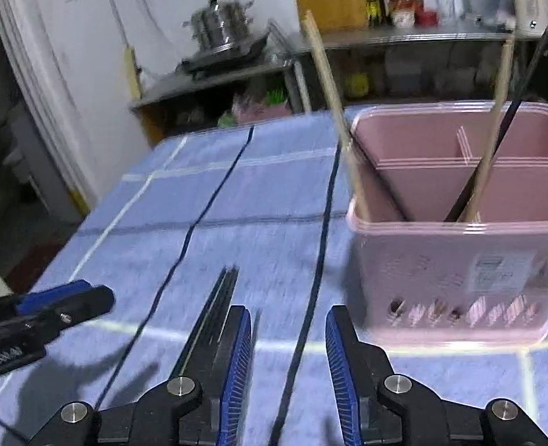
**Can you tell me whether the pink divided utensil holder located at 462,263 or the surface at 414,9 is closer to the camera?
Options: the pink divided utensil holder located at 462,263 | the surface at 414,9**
the pink divided utensil holder located at 462,263

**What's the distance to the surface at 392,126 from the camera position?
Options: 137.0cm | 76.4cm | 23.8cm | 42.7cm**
23.8cm

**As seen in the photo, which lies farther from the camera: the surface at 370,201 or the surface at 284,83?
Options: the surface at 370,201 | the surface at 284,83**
the surface at 284,83

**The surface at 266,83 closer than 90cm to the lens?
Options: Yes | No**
No

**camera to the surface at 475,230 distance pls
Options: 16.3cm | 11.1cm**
16.3cm

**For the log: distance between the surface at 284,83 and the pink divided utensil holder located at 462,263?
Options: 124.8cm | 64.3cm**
124.8cm

